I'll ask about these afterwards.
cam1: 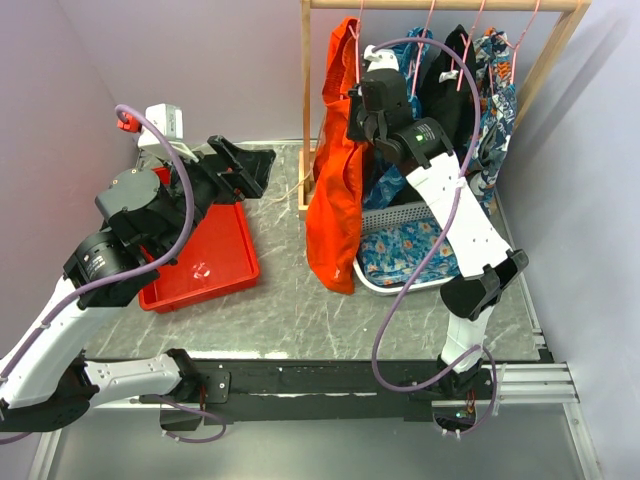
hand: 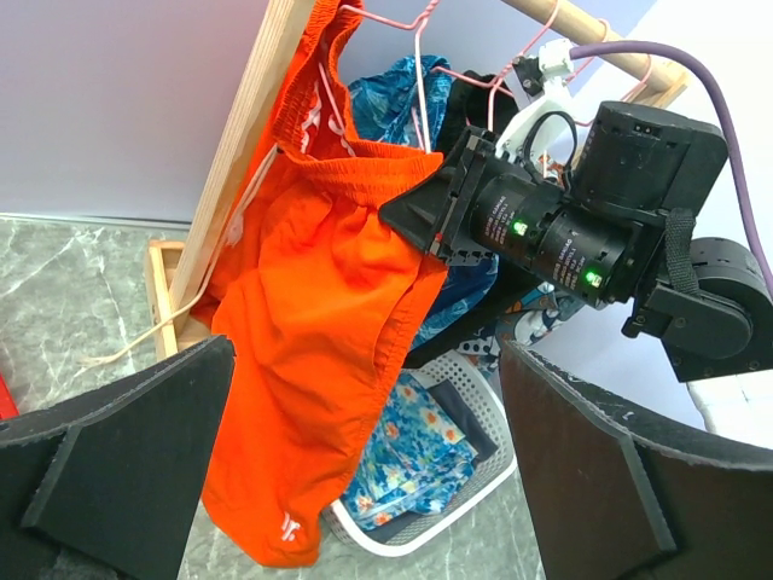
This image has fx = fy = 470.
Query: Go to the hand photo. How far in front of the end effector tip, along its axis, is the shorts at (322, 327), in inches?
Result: 6.9 inches
